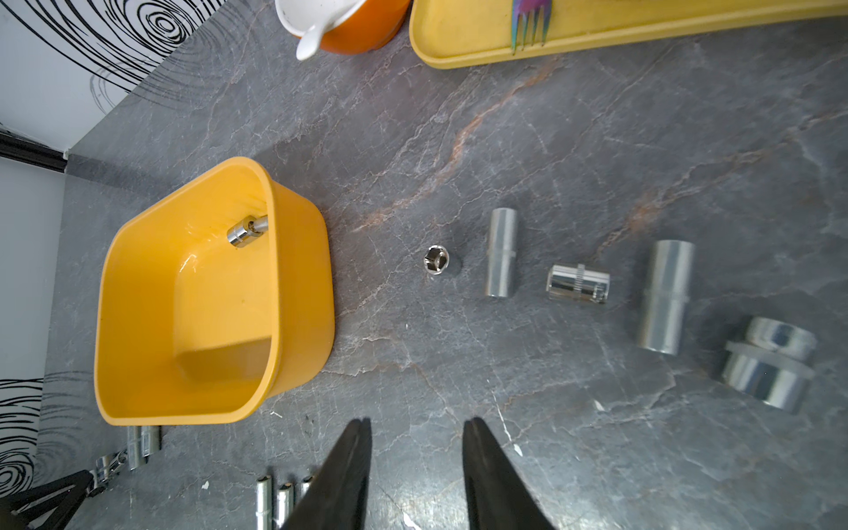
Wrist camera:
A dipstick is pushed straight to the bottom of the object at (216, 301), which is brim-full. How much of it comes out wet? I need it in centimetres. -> 6.2
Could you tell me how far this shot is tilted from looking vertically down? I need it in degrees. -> 26
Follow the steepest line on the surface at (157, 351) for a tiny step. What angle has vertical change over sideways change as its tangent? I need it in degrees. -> 86
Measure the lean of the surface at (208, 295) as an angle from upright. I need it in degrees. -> 90
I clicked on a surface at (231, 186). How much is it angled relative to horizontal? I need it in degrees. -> 85
